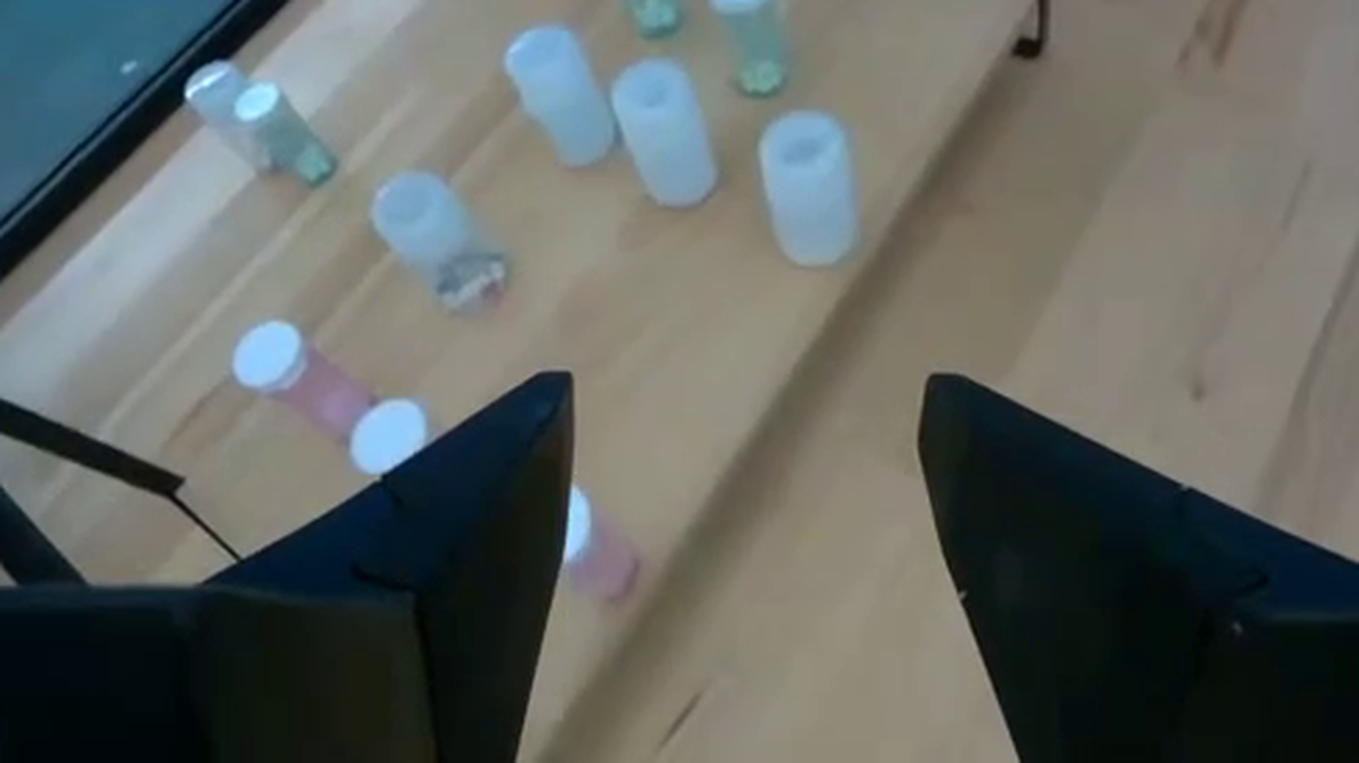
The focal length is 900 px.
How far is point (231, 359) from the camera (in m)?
0.46
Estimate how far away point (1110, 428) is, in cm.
34.9
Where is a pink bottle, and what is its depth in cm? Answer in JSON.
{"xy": [284, 370], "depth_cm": 32.0}
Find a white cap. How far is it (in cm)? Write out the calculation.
Location: (389, 434)
Endpoints: (352, 460), (422, 410)
Apparent size = √((422 - 352)² + (460 - 410)²) = 86 px
True size ≈ 2.8 cm
Depth = focal length · true size / apparent size = 900 · 2.8 / 86 = 29.3 cm
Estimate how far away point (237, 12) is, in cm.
59.6
